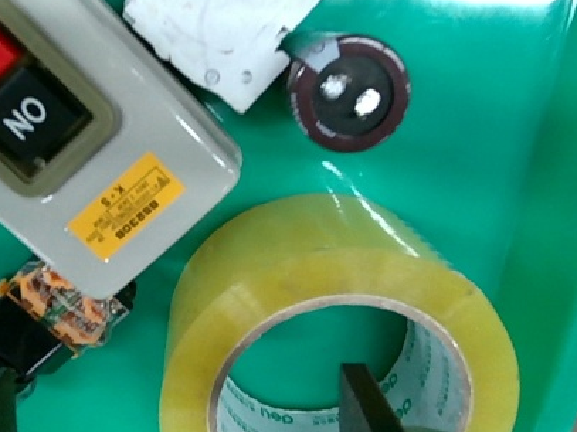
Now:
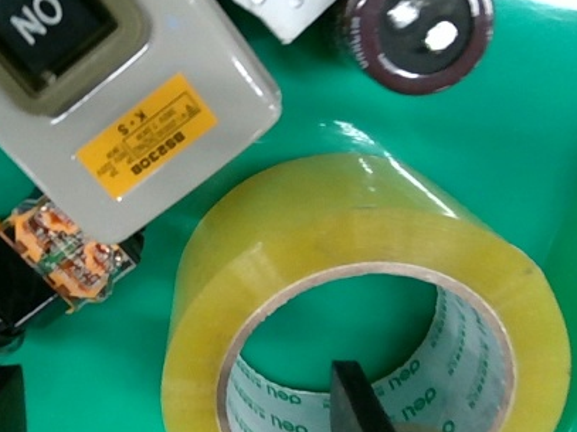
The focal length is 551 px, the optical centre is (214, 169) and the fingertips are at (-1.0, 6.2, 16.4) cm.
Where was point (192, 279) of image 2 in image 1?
[179, 319]
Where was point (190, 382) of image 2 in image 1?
[184, 411]
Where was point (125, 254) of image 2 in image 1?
[119, 302]
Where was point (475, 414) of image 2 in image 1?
[443, 420]
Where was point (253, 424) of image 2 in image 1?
out of view
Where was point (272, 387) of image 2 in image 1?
[266, 409]
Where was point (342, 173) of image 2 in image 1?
[303, 215]
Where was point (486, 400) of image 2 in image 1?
[451, 407]
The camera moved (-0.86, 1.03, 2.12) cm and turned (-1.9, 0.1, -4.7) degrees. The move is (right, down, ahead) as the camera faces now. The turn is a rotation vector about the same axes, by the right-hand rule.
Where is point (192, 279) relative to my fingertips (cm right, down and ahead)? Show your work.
Same point in image 1: (179, 319)
Lens distortion: small
Without the rotation = (179, 319) rotated by (1.9, -0.1, 4.7) degrees = (167, 296)
Parallax in x = 167 − 192 = -25 px
Pixels from centre = 167 − 214 = -47 px
Depth = (focal length × move right − pixels from centre × move ahead) ÷ parallax = (551 × (-0.86) − (-47) × 2.12) ÷ (-25) = (-473.86 − (-99.64)) ÷ (-25) = -374.22 ÷ (-25) = 15.0 cm
Right of the camera = (x − centre x) × depth ÷ focal length = (192 − 214) × 15.0 ÷ 551 = -0.6 cm
Down from the camera = (y − centre y) × depth ÷ focal length = (279 − 169) × 15.0 ÷ 551 = 3.0 cm
From the fingertips = (right, down, depth) − fingertips = (-0.6, 3.0, 15.0) − (-1.0, 6.2, 16.4) = (0.4, -3.2, -1.4) cm
Between the fingers? no
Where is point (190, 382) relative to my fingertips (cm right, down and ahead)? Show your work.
Same point in image 1: (184, 411)
Lens distortion: small
Without the rotation = (184, 411) rotated by (1.9, -0.1, 4.7) degrees = (165, 386)
Parallax in x = 165 − 190 = -25 px
Pixels from centre = 165 − 214 = -49 px
Depth = (focal length × move right − pixels from centre × move ahead) ÷ parallax = (551 × (-0.86) − (-49) × 2.12) ÷ (-25) = (-473.86 − (-103.88)) ÷ (-25) = -369.98 ÷ (-25) = 14.8 cm
Right of the camera = (x − centre x) × depth ÷ focal length = (190 − 214) × 14.8 ÷ 551 = -0.6 cm
Down from the camera = (y − centre y) × depth ÷ focal length = (382 − 169) × 14.8 ÷ 551 = 5.7 cm
From the fingertips = (right, down, depth) − fingertips = (-0.6, 5.7, 14.8) − (-1.0, 6.2, 16.4) = (0.4, -0.5, -1.6) cm
Between the fingers? yes
